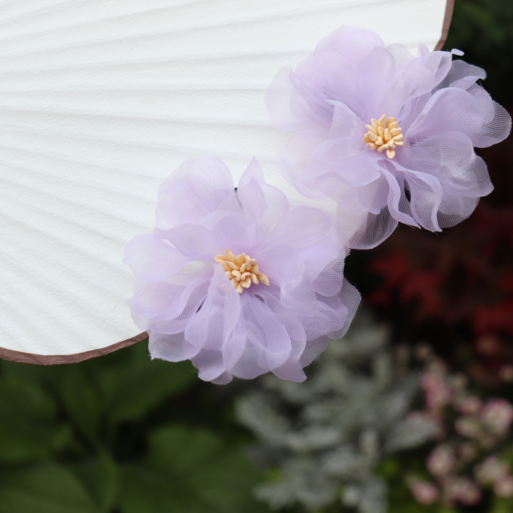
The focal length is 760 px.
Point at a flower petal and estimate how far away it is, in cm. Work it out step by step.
Location: (194, 192)
Endpoints: (156, 217), (229, 170)
Size in the image = √((229 − 156)² + (217 − 170)²) = 87 px
Actual size ≈ 3.5 cm
Distance from the camera = focal length × actual size / size in the image = 760 × 3.5 / 87 = 30.6 cm
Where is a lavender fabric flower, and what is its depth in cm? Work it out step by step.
Location: (385, 133)
Endpoints: (270, 87), (491, 184)
Size in the image = √((491 − 270)² + (184 − 87)²) = 241 px
Actual size ≈ 9.9 cm
Distance from the camera = focal length × actual size / size in the image = 760 × 9.9 / 241 = 31.2 cm
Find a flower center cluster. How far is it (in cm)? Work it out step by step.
Location: (241, 270)
Endpoints: (217, 254), (268, 285)
Size in the image = √((268 − 217)² + (285 − 254)²) = 60 px
Actual size ≈ 2.3 cm
Distance from the camera = focal length × actual size / size in the image = 760 × 2.3 / 60 = 29.1 cm
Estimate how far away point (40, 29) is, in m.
0.321
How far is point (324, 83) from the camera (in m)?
0.311
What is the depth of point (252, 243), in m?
0.298
